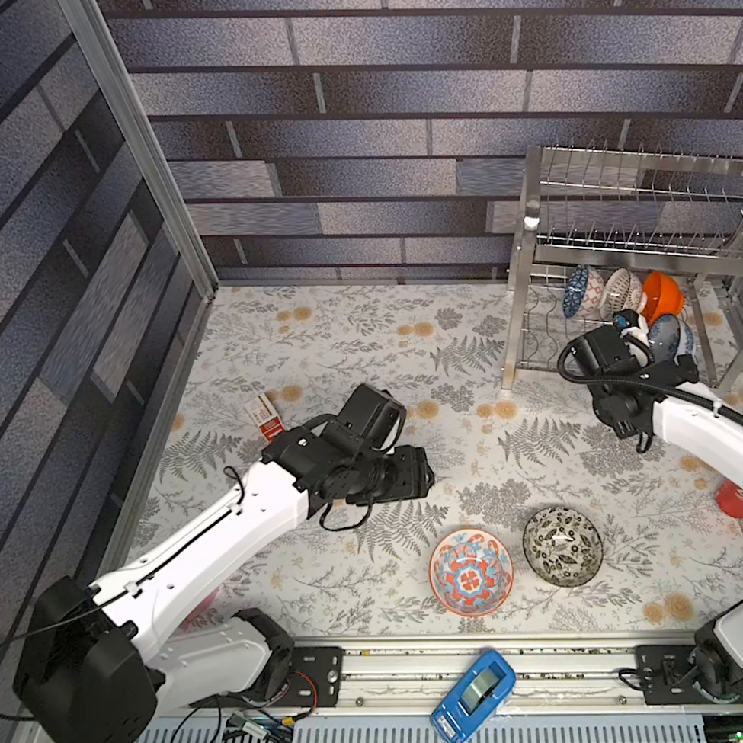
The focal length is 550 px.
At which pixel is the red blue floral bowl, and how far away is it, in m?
(470, 571), 0.839 m
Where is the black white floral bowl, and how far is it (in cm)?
(562, 546), 86.3 cm
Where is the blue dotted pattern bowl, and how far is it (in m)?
(578, 279), 1.159 m
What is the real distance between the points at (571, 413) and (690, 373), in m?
0.305
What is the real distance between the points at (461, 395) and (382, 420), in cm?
43.3
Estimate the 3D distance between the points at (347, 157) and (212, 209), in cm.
30.8
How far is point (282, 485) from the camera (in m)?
0.529
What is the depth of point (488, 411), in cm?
103.3
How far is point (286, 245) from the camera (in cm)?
120.6
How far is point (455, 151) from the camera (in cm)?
103.2
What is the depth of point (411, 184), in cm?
108.7
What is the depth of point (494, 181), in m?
1.082
